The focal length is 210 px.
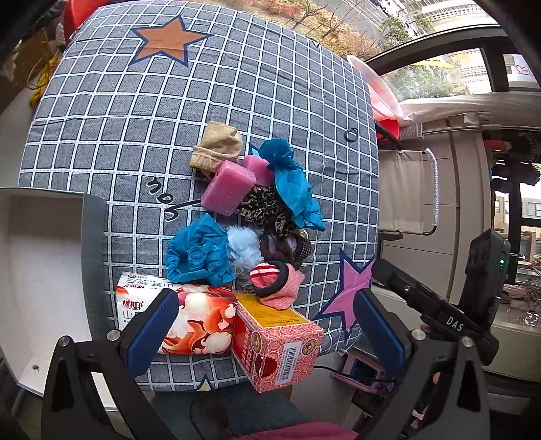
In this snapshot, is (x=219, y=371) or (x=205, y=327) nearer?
(x=205, y=327)

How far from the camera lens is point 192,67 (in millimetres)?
255

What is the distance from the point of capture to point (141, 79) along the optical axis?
0.218m

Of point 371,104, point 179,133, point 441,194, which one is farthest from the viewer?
point 441,194

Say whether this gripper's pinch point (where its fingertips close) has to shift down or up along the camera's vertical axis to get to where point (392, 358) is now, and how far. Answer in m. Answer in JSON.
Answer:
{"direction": "down", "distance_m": 0.018}

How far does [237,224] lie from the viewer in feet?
1.006

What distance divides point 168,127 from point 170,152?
0.130ft

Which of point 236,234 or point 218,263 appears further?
point 236,234

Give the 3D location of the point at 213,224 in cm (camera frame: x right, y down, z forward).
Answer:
(-6.4, -0.7, 25.0)

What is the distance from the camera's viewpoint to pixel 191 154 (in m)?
0.272

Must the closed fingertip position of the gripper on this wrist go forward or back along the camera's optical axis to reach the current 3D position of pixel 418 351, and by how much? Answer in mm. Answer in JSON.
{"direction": "back", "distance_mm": 77}

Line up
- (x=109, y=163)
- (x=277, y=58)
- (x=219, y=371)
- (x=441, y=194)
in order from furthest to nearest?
1. (x=441, y=194)
2. (x=277, y=58)
3. (x=219, y=371)
4. (x=109, y=163)

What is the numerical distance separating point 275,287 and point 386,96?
1.123m

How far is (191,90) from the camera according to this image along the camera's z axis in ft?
0.857

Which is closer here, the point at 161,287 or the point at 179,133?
the point at 161,287

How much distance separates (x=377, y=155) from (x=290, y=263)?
1.349 feet

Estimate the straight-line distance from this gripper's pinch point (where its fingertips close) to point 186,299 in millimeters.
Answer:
134

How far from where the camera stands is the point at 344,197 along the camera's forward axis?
0.419 m

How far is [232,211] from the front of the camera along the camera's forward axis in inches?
11.12

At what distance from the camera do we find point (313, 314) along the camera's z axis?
1.285ft

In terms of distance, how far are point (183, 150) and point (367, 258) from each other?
44.8 centimetres

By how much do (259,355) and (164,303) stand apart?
0.135 meters

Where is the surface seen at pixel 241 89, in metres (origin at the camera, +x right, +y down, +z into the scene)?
(-0.042, -0.246, 0.299)

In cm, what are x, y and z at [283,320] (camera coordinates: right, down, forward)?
(2.1, 10.3, 22.4)

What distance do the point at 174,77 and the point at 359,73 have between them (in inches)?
20.69

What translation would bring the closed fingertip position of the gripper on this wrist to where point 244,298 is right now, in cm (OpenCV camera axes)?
(-2.8, 5.8, 14.2)

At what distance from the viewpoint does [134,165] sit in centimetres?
23.4
